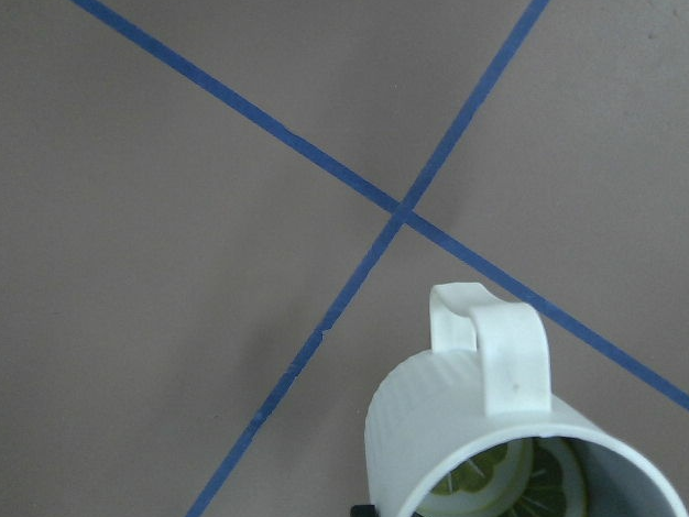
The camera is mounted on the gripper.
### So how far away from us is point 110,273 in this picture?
36.8 cm.

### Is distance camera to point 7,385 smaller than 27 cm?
Nope.

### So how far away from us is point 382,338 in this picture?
37.0 cm.

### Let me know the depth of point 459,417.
14.6 cm.

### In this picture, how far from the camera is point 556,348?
36.7 cm.

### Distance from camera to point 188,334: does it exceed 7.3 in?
Yep.

